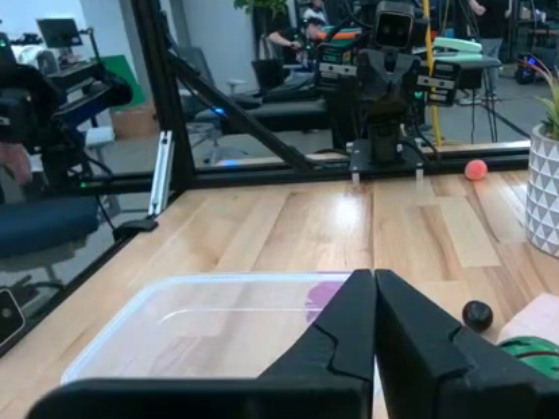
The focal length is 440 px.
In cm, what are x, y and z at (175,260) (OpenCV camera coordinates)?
(-12.4, 6.2, 55.5)

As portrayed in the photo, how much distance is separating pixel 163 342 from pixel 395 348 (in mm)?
360

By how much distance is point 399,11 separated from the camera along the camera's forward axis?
0.528m

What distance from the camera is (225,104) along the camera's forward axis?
76.1 cm

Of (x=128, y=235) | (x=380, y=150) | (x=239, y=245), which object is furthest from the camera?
(x=380, y=150)

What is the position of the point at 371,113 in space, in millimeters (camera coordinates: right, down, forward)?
(150, -156, 708)

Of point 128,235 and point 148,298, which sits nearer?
point 148,298

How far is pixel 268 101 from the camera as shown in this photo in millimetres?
1304

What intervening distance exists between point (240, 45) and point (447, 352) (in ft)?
14.727

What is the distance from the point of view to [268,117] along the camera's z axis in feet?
3.932

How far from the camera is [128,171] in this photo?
2.813 ft

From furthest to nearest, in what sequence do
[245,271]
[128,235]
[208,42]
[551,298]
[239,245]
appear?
[208,42] → [128,235] → [239,245] → [245,271] → [551,298]

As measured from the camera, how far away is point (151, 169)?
2.766 feet

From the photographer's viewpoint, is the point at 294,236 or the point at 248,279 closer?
the point at 248,279

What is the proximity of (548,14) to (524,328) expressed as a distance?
5207 millimetres

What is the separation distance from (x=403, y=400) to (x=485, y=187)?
64.1 centimetres

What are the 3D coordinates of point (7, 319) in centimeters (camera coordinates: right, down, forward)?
(-24.8, 10.2, 43.7)

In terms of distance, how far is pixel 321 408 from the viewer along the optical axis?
0.117 feet

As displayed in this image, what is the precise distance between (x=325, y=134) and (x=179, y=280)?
788 mm

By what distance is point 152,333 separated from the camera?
423 millimetres

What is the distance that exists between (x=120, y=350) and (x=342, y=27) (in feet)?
1.516

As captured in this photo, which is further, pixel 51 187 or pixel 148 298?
pixel 51 187

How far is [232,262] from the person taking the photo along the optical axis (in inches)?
20.93
